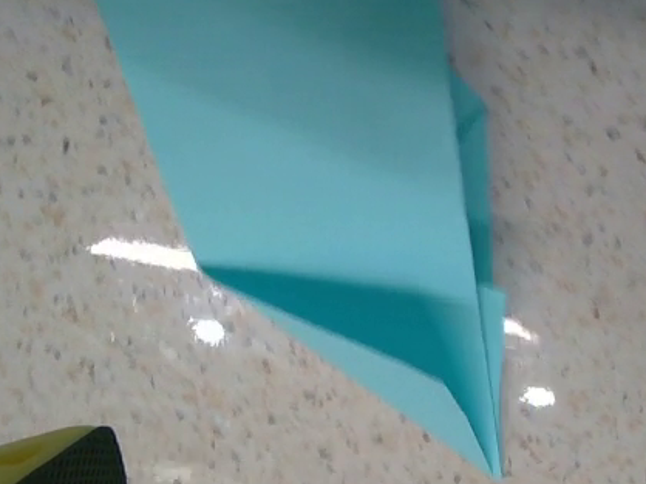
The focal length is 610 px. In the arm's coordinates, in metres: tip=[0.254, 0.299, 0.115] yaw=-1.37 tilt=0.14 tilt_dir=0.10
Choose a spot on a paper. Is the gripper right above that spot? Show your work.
Paper: at (278, 47)
Where the gripper would land: (398, 260)
Error right in the image ≈ -0.028 m
Error up in the image ≈ 0.060 m
Image right, in the arm's axes = (cos(yaw), sin(yaw)) = (cos(-1.37), sin(-1.37)) = (0.199, -0.980)
Image up, in the arm's axes = (-sin(yaw), cos(yaw)) = (0.980, 0.199)
Move = error right · image right + error up · image up = -0.028 · (0.199, -0.980) + 0.060 · (0.980, 0.199) = (0.053, 0.039) m
Goal = tip + move = (0.254, 0.299) + (0.053, 0.039) = (0.307, 0.338) m
Distance to move = √(0.053² + 0.039²) = 0.066 m
Lined up (within 0.02 m)? 0.066 ≥ 0.02, so no
